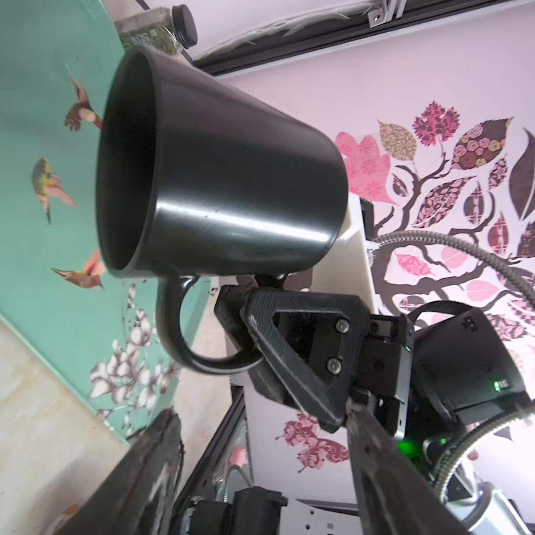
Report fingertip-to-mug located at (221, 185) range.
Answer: About 0.074 meters from the mug located at (221, 185).
